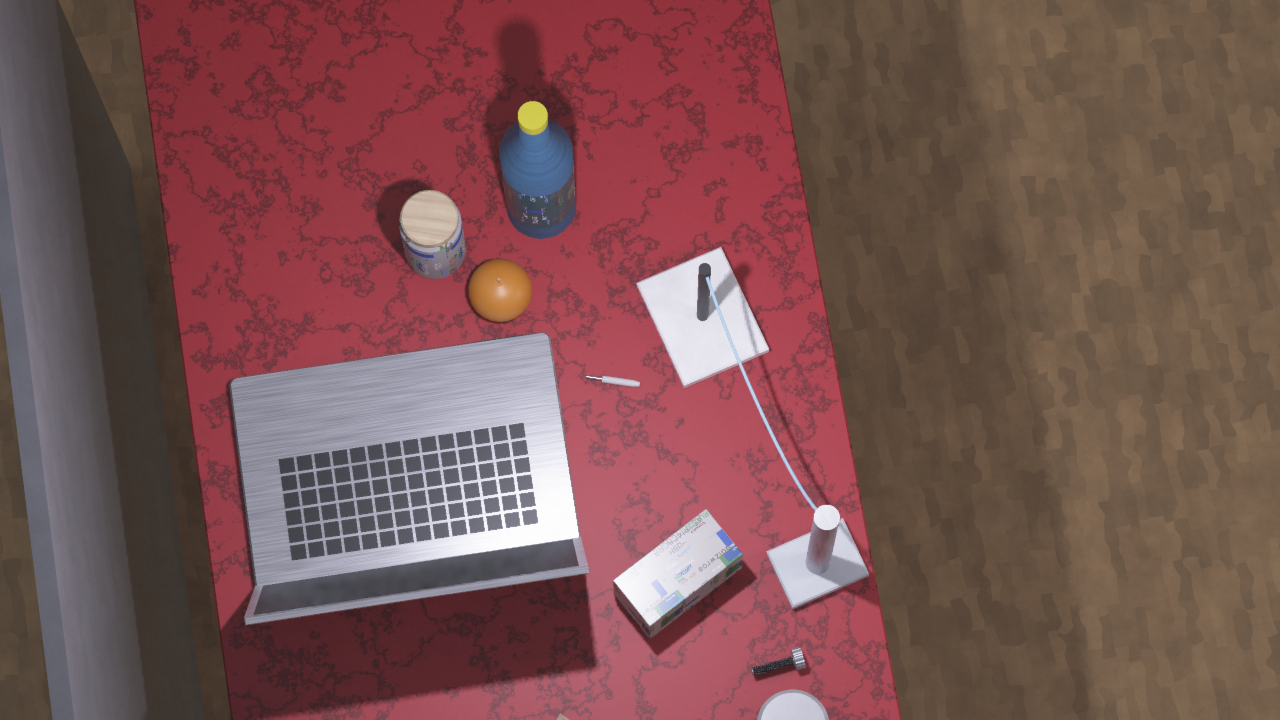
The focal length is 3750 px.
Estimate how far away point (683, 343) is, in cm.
400.8
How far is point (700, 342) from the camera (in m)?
4.008
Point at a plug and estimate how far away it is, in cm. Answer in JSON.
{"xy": [615, 380], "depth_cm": 400.5}
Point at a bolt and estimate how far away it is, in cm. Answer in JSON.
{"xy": [782, 663], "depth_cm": 391.6}
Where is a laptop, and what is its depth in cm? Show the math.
Pixel: (405, 477)
Edge pixels: (244, 500), (567, 451)
Size in the image = √((567 − 244)² + (500 − 451)²) = 327 px
Physical size ≈ 34.6 cm
Depth = focal length × physical size ÷ size in the image = 3750 × 34.6 ÷ 327 = 396.8 cm
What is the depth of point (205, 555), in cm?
485.2
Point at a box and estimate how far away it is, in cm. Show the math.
Pixel: (677, 573)
Edge pixels: (628, 611), (727, 535)
Size in the image = √((727 − 628)² + (611 − 535)²) = 125 px
Physical size ≈ 13.0 cm
Depth = focal length × physical size ÷ size in the image = 3750 × 13.0 ÷ 125 = 390.0 cm
